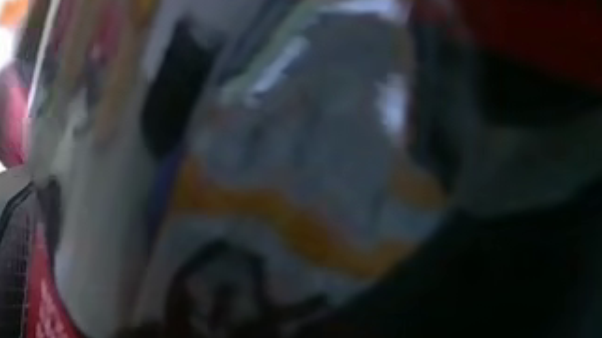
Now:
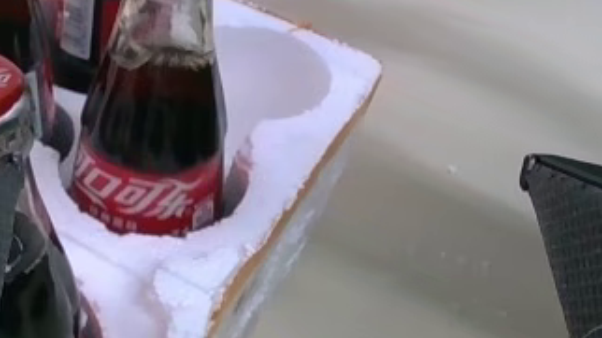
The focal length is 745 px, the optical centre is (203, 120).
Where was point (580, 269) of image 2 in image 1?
on the gripper
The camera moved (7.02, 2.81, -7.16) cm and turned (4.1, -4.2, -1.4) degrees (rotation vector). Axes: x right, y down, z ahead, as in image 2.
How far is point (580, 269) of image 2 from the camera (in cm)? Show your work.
In image 1: it moves with the camera, so can't triangulate
Depth: about 8.8 cm
